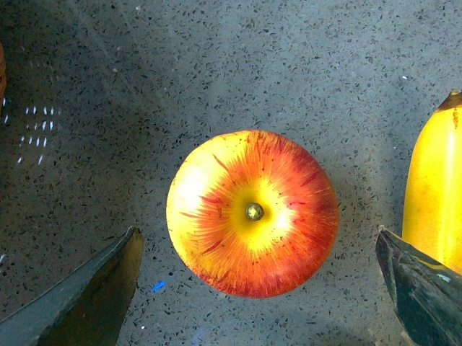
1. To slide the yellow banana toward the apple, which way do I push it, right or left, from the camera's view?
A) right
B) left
B) left
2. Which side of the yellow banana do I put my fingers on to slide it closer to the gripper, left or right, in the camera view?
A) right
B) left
A) right
